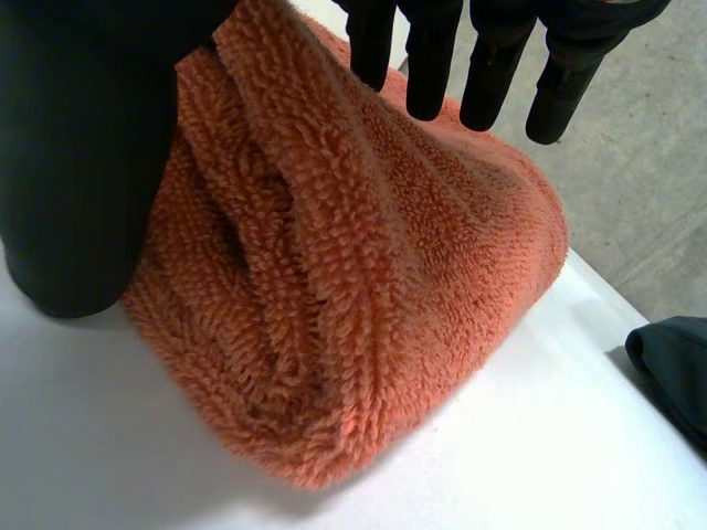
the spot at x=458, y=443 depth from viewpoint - 0.14 m.
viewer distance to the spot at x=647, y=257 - 0.57 m.
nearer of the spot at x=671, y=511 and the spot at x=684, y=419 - The spot at x=671, y=511.
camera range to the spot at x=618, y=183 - 0.60 m.
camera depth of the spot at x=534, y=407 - 0.18 m.
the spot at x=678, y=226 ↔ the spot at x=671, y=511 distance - 0.49 m.
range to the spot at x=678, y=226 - 0.55 m.
